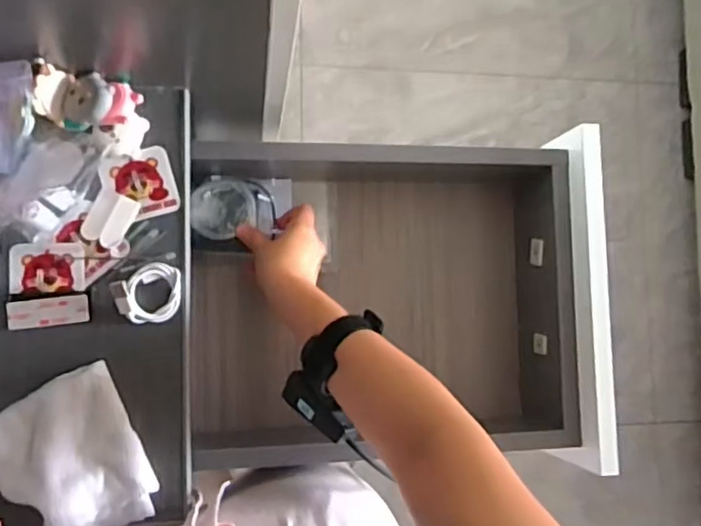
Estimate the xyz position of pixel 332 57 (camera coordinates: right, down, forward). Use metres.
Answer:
(-0.036, -0.406, 1.243)

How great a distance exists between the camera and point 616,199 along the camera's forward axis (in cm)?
133.2

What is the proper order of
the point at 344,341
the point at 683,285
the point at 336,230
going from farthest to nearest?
the point at 683,285
the point at 336,230
the point at 344,341

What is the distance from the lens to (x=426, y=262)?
0.675 meters

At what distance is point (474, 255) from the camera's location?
26.97 inches

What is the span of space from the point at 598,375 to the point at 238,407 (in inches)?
13.58

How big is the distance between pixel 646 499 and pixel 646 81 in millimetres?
829

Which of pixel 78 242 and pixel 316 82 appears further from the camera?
pixel 316 82

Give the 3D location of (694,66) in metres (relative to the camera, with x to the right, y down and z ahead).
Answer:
(0.668, -0.381, 1.222)

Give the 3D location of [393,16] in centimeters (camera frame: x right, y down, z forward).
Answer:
(8.6, -49.8, 127.2)

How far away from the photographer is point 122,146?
0.503 metres

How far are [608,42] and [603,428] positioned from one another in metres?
1.001

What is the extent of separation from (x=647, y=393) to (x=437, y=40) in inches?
32.03

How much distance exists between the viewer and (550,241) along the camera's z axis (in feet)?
2.002

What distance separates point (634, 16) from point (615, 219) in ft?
1.377

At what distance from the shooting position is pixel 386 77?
124.7 centimetres

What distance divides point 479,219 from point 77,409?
1.426 ft

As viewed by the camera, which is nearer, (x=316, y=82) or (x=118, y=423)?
(x=118, y=423)

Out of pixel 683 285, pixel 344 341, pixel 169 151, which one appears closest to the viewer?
pixel 344 341

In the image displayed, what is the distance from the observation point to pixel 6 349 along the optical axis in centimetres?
47.6

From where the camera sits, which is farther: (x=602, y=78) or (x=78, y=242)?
(x=602, y=78)

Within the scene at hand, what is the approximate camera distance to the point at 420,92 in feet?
4.137

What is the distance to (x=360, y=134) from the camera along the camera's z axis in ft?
4.127
